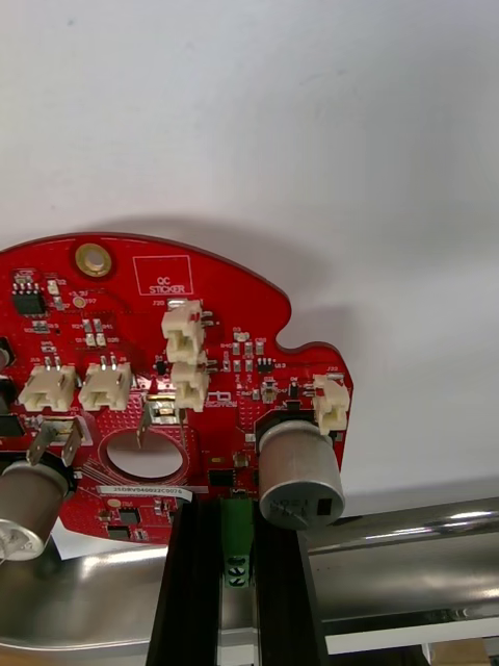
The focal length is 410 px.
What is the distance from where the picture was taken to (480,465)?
13.5 centimetres

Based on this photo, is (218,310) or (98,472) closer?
(218,310)

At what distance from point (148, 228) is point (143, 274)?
0.54 inches

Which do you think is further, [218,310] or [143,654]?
[143,654]

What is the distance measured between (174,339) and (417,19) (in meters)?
0.07

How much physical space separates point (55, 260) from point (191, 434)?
0.05 meters

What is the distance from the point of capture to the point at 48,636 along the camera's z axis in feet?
0.43

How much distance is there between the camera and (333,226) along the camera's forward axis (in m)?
0.09

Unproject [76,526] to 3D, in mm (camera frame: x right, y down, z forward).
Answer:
(-45, 55, 110)

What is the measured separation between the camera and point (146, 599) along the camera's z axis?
0.14m

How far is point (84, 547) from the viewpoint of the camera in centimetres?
14.2

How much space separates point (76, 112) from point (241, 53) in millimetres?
30

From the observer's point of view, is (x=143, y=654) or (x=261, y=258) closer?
(x=261, y=258)

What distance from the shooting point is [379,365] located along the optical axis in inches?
4.23

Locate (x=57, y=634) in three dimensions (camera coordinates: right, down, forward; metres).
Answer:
(-0.059, 0.101, 0.131)

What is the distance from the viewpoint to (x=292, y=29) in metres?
0.07

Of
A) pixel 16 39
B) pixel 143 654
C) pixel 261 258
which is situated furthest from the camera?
pixel 143 654

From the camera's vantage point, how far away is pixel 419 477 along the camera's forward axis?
0.448ft

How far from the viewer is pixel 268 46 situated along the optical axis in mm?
67

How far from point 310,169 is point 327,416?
5.0 centimetres

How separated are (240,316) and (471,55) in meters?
0.06

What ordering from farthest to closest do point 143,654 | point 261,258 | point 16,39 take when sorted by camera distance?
point 143,654
point 261,258
point 16,39

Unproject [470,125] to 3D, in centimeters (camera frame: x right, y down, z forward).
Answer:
(4.3, -3.7, 7.6)
